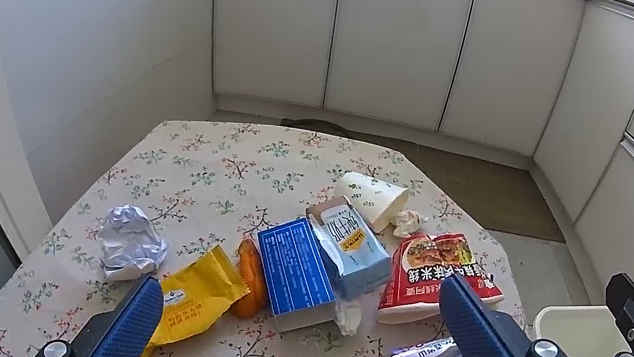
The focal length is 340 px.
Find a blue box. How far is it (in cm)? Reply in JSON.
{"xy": [301, 296], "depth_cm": 28.4}
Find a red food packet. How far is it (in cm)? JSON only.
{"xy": [424, 261], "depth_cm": 32.1}
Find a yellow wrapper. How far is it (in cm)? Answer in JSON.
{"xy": [199, 291], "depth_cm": 30.6}
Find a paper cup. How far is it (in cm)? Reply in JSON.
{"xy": [378, 201], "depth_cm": 41.6}
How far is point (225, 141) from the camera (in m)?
0.546
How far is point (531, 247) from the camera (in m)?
0.791
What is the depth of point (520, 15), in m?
0.788
